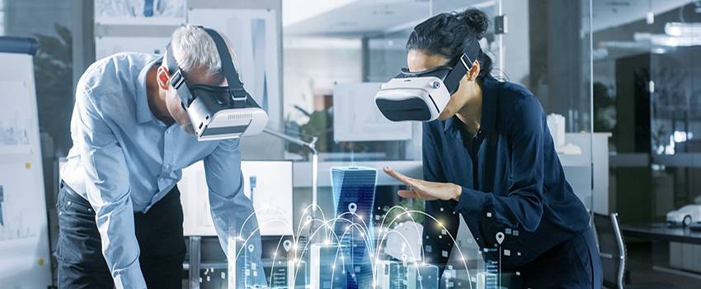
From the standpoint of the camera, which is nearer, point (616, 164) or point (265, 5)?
point (265, 5)

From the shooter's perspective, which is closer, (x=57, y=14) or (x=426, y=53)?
(x=426, y=53)

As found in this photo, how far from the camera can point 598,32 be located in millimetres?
8312

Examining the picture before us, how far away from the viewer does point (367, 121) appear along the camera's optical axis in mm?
4477

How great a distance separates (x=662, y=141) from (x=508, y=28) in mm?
3302

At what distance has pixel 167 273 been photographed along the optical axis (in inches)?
105

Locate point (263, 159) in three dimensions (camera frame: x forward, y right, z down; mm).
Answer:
(3980, -427, 75)

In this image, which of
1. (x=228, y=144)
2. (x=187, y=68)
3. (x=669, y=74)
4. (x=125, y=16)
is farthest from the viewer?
(x=669, y=74)

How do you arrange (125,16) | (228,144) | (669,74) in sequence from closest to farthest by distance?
(228,144) → (125,16) → (669,74)

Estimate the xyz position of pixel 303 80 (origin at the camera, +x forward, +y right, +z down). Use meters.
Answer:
(5.40, -0.31, -0.43)

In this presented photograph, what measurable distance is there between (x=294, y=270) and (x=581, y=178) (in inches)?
123

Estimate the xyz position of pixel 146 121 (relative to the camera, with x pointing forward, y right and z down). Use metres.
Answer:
(2.39, -0.60, -0.07)

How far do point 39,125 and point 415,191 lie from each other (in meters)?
3.22

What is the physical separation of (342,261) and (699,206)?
3840mm

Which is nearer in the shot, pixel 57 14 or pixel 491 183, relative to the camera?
pixel 491 183

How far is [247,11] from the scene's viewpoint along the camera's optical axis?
4336 mm

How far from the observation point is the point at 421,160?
4414mm

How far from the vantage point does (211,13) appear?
4316 millimetres

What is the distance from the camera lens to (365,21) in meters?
5.57

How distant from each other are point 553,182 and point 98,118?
1.28 meters

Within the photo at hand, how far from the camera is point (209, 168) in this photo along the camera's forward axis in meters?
2.52

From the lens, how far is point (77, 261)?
2510 millimetres

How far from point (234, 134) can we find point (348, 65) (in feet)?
12.0
